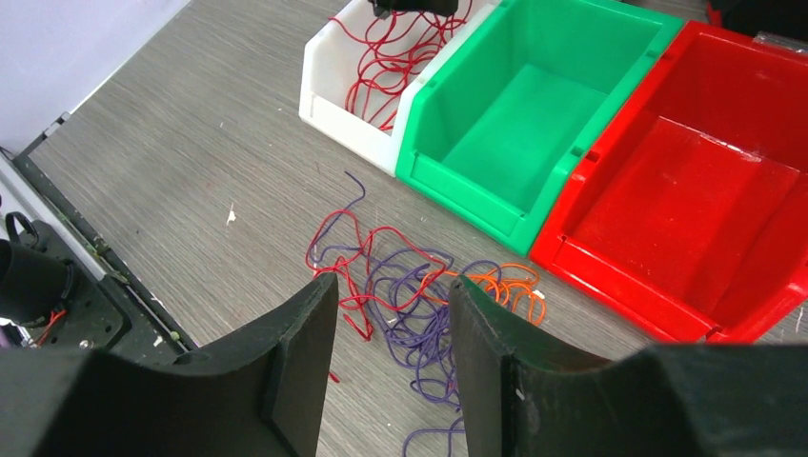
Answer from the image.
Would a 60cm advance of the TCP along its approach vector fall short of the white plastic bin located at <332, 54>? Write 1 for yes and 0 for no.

0

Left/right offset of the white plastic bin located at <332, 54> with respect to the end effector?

That's 5.5cm left.

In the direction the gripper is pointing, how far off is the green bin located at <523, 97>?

Roughly 24.3cm.

